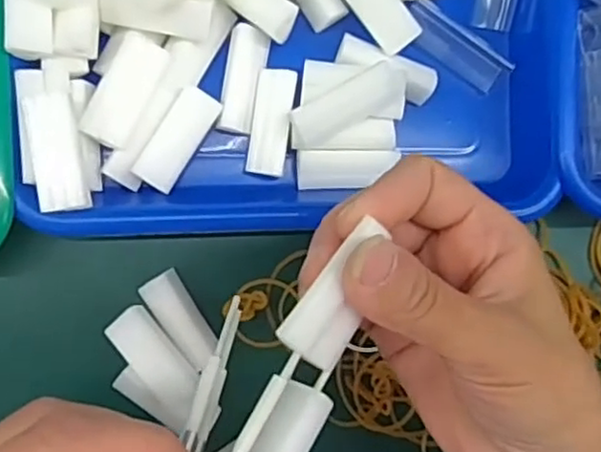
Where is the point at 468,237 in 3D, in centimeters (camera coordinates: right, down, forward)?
(5.6, 0.4, 22.4)

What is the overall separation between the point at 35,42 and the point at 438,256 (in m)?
0.175

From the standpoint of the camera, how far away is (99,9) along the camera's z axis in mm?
269

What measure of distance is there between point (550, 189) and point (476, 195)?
0.298 feet

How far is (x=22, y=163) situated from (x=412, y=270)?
0.160 m

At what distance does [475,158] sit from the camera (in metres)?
0.317

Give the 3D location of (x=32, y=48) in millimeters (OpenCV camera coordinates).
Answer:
(-105, -70, 261)

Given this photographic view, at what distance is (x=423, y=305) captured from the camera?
195 millimetres

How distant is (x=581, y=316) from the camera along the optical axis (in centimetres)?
31.9

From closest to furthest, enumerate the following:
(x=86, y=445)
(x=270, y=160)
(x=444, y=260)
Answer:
(x=86, y=445) → (x=444, y=260) → (x=270, y=160)

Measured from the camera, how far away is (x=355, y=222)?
202 millimetres

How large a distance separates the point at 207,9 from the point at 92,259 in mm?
120

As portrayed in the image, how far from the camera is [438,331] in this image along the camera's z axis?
0.195 m

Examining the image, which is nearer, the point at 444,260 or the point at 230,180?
the point at 444,260

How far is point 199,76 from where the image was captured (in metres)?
0.292

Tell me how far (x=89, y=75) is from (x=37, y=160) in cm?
4.7

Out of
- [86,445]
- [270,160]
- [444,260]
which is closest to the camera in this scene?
[86,445]

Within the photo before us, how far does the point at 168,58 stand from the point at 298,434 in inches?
6.44

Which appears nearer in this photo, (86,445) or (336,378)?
(86,445)

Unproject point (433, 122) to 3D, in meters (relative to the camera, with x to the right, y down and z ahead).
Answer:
(0.063, -0.049, 0.318)

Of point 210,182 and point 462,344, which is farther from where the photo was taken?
point 210,182

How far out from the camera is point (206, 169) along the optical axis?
0.303 meters

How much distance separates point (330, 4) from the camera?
0.292 meters
